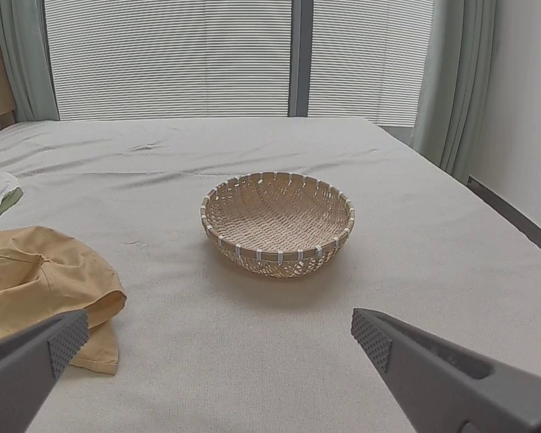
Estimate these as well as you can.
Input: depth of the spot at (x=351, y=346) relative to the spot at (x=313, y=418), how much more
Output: 7.9 centimetres
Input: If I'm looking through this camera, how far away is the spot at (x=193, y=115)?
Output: 142.3 centimetres
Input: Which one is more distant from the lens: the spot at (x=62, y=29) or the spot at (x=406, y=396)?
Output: The spot at (x=62, y=29)
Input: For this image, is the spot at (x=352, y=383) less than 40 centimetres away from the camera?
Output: Yes
